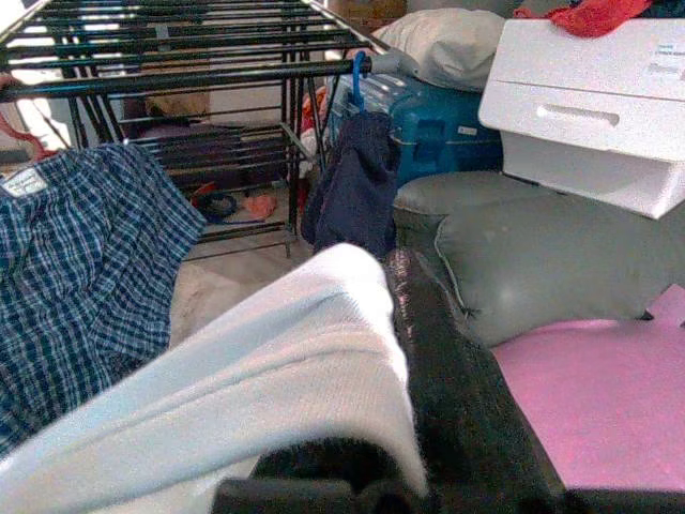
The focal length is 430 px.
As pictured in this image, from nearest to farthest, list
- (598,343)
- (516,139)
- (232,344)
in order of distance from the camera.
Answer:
(232,344) → (598,343) → (516,139)

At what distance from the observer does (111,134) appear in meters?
1.22

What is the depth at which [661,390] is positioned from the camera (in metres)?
0.58

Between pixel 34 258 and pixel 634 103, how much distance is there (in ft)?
2.81

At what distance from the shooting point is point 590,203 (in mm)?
776

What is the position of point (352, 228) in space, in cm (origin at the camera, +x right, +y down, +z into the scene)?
(1.3, -2.9, 53.5)

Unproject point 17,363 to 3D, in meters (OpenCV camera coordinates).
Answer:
(-0.356, 0.122, 0.469)

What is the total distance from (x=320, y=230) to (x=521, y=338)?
14.37 inches

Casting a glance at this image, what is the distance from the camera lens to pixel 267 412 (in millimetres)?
69

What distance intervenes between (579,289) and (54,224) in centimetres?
74.0

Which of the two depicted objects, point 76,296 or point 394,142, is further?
point 394,142

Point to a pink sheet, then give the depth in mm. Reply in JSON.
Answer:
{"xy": [589, 407], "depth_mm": 547}

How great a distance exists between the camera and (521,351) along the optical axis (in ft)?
2.05

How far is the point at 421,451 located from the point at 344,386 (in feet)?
0.05

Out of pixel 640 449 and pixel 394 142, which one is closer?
pixel 640 449

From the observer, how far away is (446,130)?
0.94 metres

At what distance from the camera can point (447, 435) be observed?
0.07m

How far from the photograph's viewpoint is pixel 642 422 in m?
0.54
